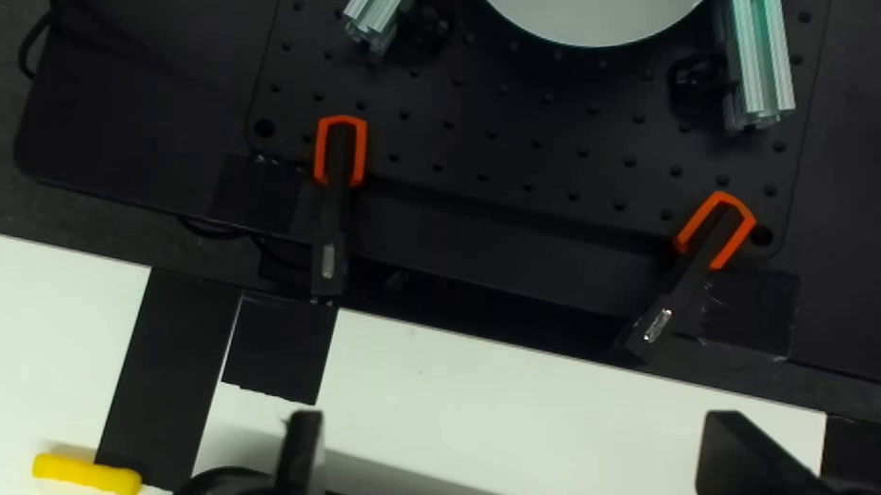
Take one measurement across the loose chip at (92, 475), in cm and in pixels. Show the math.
Actual span ≈ 5.6 cm
Edge pixels: (34, 463), (141, 486)
Span in the image = √((141 - 34)² + (486 - 463)²) = 109 px
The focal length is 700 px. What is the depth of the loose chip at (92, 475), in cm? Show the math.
Distance from the camera = focal length · actual span / span in the image = 700 · 5.6 / 109 = 36.0 cm
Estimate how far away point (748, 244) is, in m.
0.377
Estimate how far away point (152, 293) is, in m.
0.374
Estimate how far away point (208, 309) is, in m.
0.371
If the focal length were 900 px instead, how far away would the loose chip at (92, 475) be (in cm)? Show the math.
Distance from the camera = focal length · actual span / span in the image = 900 · 5.6 / 109 = 46.2 cm
